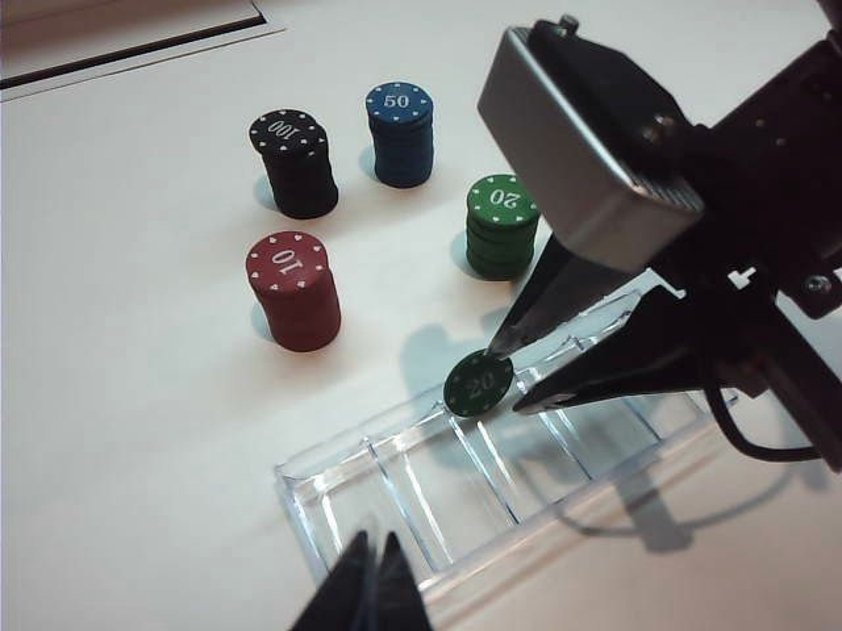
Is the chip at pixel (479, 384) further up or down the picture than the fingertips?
up
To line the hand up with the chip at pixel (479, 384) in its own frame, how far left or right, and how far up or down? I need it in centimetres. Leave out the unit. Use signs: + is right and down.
[3, 9]
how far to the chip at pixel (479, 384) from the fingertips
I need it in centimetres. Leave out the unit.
19
